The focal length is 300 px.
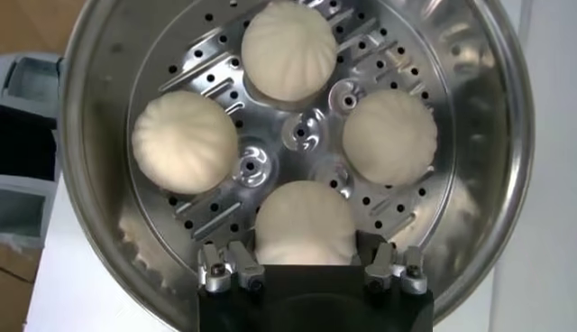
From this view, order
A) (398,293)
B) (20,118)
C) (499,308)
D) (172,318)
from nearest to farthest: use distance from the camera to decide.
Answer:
1. (398,293)
2. (172,318)
3. (499,308)
4. (20,118)

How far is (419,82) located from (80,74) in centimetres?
25.1

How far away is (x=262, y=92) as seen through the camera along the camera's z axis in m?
0.243

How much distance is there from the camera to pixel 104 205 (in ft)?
0.593

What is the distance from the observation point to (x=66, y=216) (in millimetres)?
373

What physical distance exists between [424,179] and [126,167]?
24.3 cm

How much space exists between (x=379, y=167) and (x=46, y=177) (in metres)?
0.944

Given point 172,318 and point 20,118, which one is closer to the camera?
point 172,318

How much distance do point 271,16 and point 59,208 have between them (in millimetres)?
361

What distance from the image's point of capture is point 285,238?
0.225 meters

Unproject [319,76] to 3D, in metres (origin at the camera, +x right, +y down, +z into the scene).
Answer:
(0.022, -0.071, 0.230)

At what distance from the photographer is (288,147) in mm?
253

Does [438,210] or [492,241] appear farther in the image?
[438,210]

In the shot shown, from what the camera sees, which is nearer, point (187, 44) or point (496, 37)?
point (496, 37)

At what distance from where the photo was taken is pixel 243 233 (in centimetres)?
24.4

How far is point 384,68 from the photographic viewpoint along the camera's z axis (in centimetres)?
25.9

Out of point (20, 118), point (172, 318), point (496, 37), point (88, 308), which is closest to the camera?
point (172, 318)

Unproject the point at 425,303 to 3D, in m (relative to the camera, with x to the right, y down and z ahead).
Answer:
(0.064, 0.065, 0.141)

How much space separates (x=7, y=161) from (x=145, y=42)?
0.757 metres

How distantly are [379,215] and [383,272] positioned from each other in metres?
0.105

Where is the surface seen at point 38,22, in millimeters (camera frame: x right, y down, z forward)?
(-927, -530, 1074)

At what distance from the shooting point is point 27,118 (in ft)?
2.421

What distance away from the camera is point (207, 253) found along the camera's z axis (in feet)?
0.543
